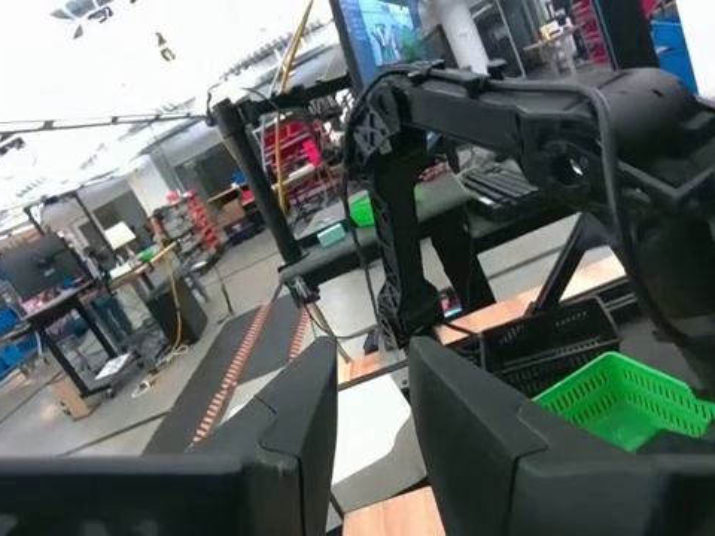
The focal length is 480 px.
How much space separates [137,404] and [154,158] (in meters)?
2.839

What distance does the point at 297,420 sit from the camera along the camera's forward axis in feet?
0.219

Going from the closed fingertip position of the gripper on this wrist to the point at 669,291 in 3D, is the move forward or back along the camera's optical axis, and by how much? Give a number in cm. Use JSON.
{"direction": "forward", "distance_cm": 14.7}

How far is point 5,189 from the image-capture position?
179.31 inches

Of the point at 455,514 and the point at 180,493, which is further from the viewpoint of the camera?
the point at 455,514

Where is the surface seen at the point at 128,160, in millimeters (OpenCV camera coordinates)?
(-2453, -1159, 5038)

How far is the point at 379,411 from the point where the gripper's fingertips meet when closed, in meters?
0.592

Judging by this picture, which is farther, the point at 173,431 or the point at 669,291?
the point at 173,431

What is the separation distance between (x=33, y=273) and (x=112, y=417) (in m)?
1.298

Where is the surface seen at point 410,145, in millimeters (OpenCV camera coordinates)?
(51, -120, 475)

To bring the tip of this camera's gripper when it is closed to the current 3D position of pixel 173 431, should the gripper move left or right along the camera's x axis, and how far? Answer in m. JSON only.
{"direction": "left", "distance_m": 1.101}

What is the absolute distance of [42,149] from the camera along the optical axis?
4.664 m

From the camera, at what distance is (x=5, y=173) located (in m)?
4.535

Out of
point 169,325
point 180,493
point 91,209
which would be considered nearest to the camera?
point 180,493

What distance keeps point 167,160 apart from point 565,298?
519.0 cm

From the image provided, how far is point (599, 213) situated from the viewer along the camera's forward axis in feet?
0.876

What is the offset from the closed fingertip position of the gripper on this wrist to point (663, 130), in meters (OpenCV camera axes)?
(0.147, -0.088, 0.135)

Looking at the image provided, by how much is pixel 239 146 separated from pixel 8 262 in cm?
347.7

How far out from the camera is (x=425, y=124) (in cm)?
37.5

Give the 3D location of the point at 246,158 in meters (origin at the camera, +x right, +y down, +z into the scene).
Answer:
(-0.227, -0.223, 0.974)

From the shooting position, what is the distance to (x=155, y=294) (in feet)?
13.255

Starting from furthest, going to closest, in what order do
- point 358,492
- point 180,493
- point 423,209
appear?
point 423,209
point 358,492
point 180,493

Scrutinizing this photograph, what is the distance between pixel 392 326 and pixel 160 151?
516.4cm

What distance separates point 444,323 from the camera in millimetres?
687

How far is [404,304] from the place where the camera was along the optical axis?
0.622 meters

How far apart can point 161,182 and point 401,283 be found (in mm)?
5172

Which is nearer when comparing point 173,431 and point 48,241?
point 173,431
